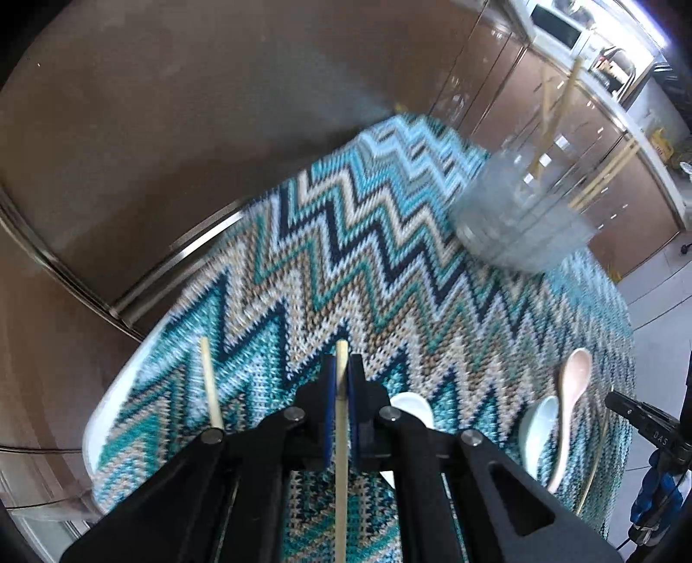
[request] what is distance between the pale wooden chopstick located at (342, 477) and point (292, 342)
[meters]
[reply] Somewhere around 0.079 meters.
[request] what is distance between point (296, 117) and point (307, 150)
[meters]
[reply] Somewhere around 0.052 meters.
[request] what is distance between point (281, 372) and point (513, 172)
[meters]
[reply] Somewhere around 0.201 meters.
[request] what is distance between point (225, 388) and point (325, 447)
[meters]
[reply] Somewhere around 0.086 meters.
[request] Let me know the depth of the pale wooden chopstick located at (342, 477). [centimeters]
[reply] Maybe 10.3 centimeters.
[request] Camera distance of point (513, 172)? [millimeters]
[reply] The depth is 145 millimeters.
